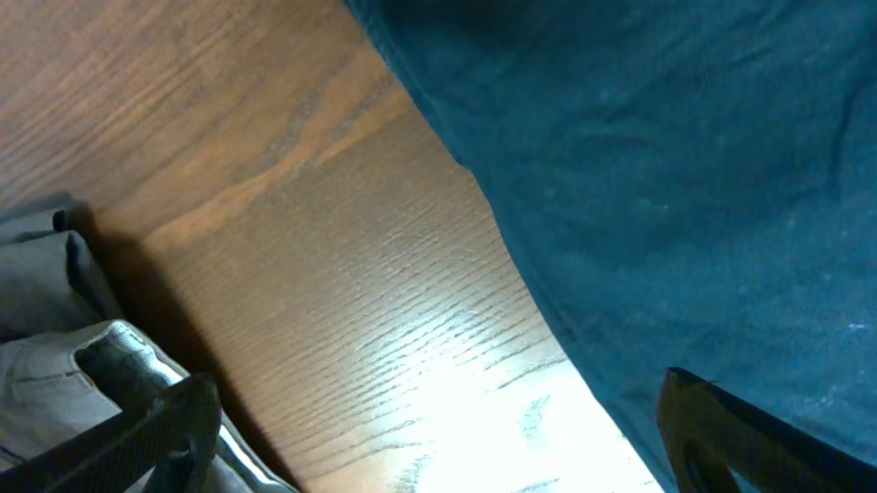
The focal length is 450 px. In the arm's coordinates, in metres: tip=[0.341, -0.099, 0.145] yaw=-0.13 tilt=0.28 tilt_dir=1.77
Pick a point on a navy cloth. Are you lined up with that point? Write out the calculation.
Navy cloth: pixel (655, 123)
Where the gripper would land: (462, 262)
Offset right in the picture ~ 0.095 m
Offset up in the picture ~ 0.074 m
Picture right, in the arm's axes = (cos(yaw), sin(yaw)) = (cos(-0.13), sin(-0.13)) = (0.992, -0.130)
Picture up, in the arm's axes = (-sin(yaw), cos(yaw)) = (0.130, 0.992)
Move = offset right * picture right + offset up * picture up = 0.095 * (0.992, -0.130) + 0.074 * (0.130, 0.992) = (0.104, 0.061) m
Target = tip + move = (0.341, -0.099) + (0.104, 0.061) = (0.445, -0.038) m
Length of the move = sqrt(0.104**2 + 0.061**2) = 0.121 m
Lined up (within 0.02 m)? 0.121 >= 0.02, so no
